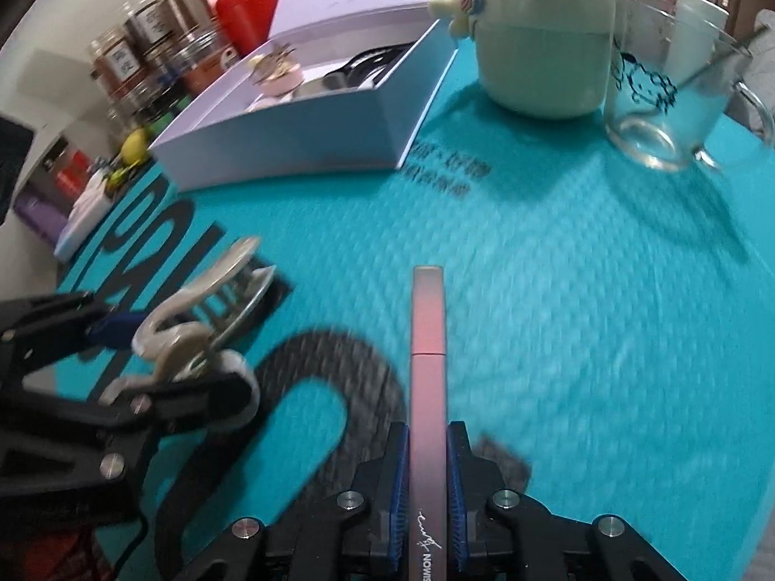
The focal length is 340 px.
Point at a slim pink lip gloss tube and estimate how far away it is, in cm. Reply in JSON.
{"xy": [428, 384], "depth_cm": 12.1}
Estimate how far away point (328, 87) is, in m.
0.199
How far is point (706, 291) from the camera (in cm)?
13.4
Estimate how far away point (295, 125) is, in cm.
16.8
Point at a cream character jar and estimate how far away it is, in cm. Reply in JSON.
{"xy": [543, 55], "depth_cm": 14.3}
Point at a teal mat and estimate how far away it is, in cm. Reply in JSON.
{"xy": [574, 307], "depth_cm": 14.2}
